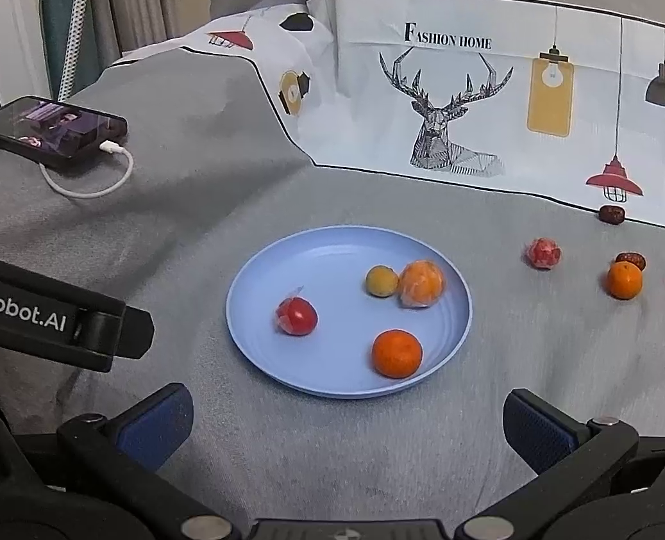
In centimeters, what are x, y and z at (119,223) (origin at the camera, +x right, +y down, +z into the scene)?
(-17.5, -3.8, 36.6)

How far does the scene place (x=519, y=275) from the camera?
0.436 metres

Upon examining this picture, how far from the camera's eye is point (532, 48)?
0.574 meters

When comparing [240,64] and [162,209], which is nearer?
[162,209]

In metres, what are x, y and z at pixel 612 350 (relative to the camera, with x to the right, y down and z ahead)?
(0.232, 0.066, 0.346)

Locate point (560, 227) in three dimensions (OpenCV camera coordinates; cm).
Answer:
(25.4, -4.9, 49.1)

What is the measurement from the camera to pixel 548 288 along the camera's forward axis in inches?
16.42

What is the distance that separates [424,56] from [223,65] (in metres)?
0.291

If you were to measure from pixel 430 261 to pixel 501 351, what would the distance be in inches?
4.20

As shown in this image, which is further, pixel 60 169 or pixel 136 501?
pixel 60 169

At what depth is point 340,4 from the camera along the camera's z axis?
634 mm

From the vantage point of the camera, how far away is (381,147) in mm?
637

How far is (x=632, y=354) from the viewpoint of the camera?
1.115ft

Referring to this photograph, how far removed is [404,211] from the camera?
0.528 m

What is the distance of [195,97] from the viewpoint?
45.7cm

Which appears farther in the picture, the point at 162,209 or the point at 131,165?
the point at 162,209

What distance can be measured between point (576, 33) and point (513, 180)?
24.4 cm

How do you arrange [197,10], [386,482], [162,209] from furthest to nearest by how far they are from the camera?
[197,10] → [162,209] → [386,482]

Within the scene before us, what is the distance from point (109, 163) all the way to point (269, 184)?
0.225 metres

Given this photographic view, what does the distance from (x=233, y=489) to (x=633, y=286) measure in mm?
382

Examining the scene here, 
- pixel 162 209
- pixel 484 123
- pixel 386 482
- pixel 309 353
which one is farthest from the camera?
pixel 484 123

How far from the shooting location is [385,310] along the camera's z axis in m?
0.400

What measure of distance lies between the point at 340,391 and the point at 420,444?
6.5 cm
